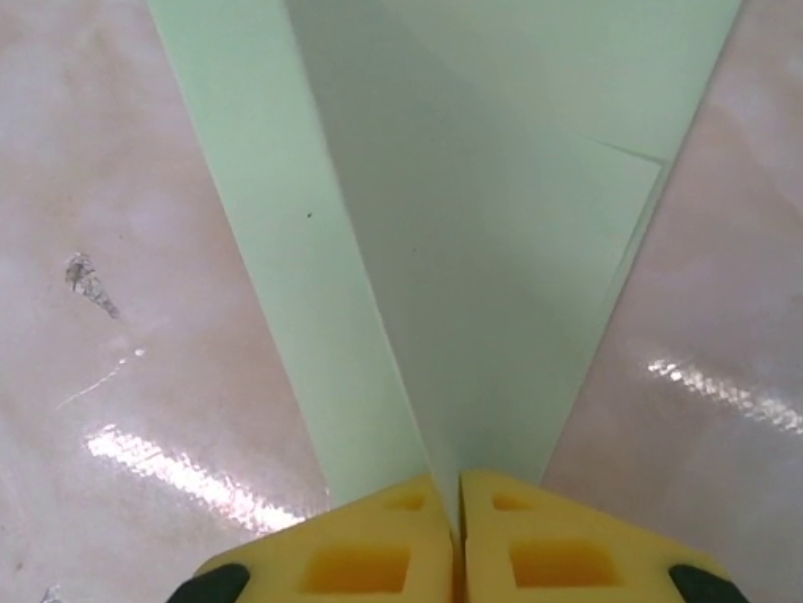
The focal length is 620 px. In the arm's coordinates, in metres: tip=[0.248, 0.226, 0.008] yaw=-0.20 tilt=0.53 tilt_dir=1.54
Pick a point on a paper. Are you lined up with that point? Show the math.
Paper: at (444, 78)
Spot straight below the gripper: (464, 499)
Error right in the picture ~ -0.003 m
Error up in the picture ~ 0.065 m
Picture right, in the arm's axes = (cos(yaw), sin(yaw)) = (cos(-0.20), sin(-0.20)) = (0.980, -0.199)
Picture up, in the arm's axes = (-sin(yaw), cos(yaw)) = (0.199, 0.980)
Move = error right * picture right + error up * picture up = -0.003 * (0.980, -0.199) + 0.065 * (0.199, 0.980) = (0.010, 0.064) m
Target = tip + move = (0.248, 0.226) + (0.010, 0.064) = (0.258, 0.290) m
Length of the move = sqrt(0.010**2 + 0.064**2) = 0.065 m
Lined up (within 0.02 m)? 0.065 >= 0.02, so no
